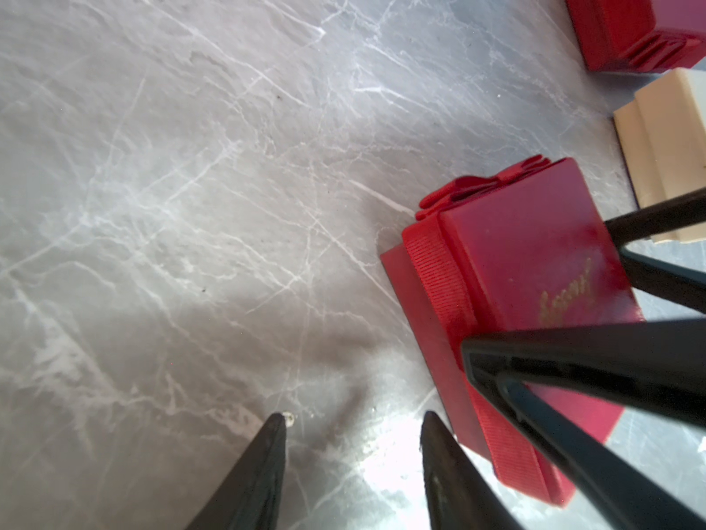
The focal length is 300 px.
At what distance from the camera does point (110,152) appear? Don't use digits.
Ten centimetres
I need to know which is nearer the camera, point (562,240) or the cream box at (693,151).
Point (562,240)
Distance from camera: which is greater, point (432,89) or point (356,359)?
Point (432,89)
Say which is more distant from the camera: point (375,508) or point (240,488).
Point (375,508)
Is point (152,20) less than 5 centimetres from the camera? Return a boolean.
False
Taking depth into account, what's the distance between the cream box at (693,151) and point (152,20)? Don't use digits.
Twenty-six centimetres
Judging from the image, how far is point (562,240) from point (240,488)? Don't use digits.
Twelve centimetres
